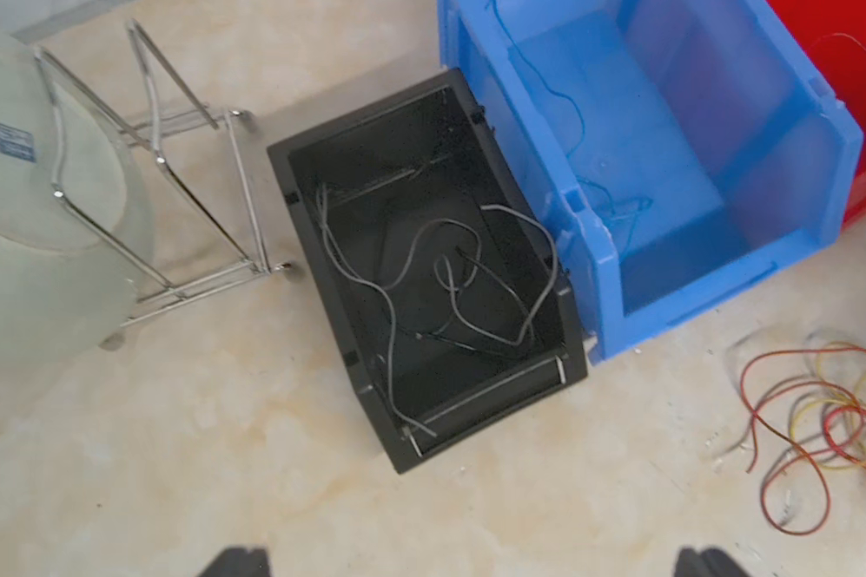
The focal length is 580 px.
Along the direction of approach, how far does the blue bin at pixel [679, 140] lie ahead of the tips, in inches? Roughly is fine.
13 in.

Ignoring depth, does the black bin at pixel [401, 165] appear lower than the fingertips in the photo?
No.

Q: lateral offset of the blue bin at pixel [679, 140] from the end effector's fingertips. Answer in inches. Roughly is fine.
Should be 6 in to the right.

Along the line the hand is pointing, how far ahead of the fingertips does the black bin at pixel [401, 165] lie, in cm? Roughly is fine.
31 cm ahead.

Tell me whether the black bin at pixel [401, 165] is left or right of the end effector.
Left, judging by the image.

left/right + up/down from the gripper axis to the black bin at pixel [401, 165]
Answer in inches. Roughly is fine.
Go 1 in to the left and 2 in down.

